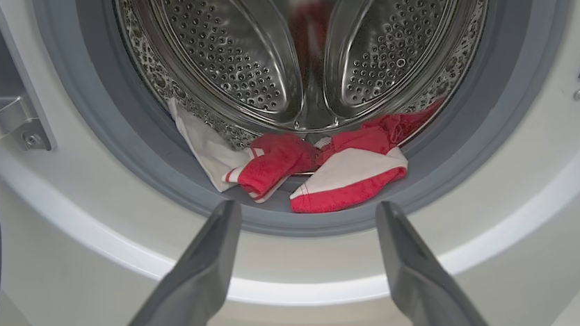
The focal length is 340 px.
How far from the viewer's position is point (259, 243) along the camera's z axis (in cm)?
31.7

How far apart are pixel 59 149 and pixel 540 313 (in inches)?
19.38

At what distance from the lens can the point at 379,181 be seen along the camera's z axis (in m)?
0.28

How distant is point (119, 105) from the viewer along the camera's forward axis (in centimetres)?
25.3

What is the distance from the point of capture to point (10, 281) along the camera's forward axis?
340 mm

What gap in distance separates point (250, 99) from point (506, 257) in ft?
1.52

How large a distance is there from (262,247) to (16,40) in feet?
0.77

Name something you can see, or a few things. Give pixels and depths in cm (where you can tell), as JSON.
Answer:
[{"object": "drum", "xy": [313, 64], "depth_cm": 58.0}, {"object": "clothes", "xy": [320, 171]}, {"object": "grey seal", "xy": [99, 108], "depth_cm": 24.9}]

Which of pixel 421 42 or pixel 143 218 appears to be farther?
pixel 421 42

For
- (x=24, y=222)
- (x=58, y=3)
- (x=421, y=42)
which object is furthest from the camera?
(x=421, y=42)

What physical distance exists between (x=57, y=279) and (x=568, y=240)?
1.594 ft

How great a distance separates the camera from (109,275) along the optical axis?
32.8 cm

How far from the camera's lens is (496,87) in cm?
23.1

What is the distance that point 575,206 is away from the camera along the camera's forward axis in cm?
26.6

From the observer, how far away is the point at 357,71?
1.911 ft

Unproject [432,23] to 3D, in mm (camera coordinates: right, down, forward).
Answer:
(222, -217, 520)

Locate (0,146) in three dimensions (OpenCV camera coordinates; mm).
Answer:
(-212, -12, 258)

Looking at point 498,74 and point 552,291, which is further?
point 552,291
